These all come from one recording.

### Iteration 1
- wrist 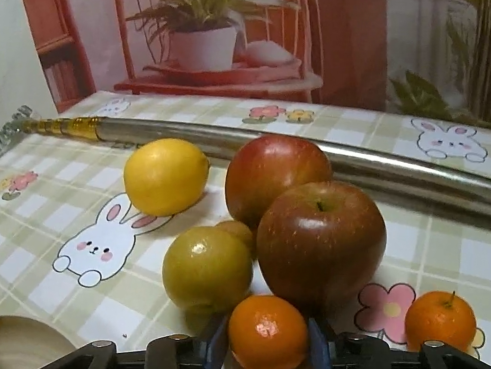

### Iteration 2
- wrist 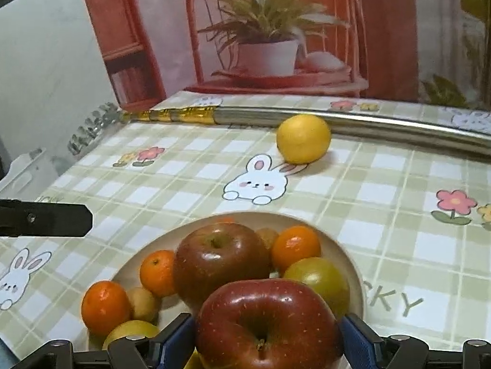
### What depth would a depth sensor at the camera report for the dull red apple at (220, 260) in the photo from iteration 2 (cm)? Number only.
21.8

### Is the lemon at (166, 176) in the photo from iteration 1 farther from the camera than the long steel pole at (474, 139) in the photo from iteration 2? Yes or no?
No

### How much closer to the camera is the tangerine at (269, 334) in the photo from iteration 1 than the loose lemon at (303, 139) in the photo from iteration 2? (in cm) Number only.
22.1

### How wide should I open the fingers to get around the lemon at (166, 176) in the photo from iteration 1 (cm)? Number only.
6.3

